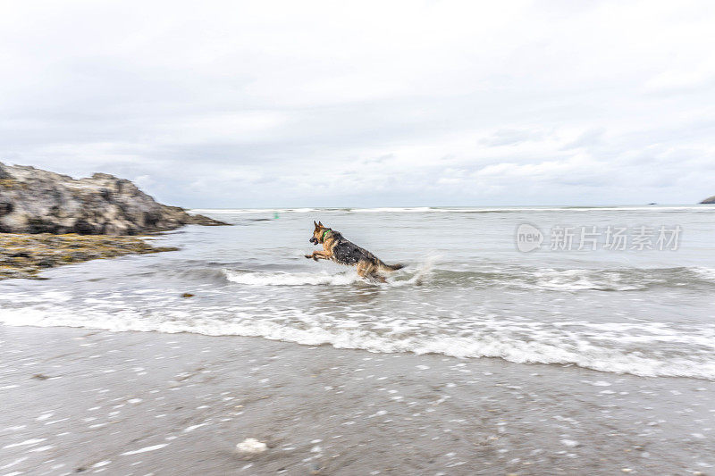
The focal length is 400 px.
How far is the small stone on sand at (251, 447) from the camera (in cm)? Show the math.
Edge pixels: (235, 446), (267, 446)
Actual span ≈ 22.2 cm
Apparent span = 267 - 235 = 32 px
Distance from the camera = focal length × actual span / apparent span = 400 × 22.2 / 32 = 277.5 cm
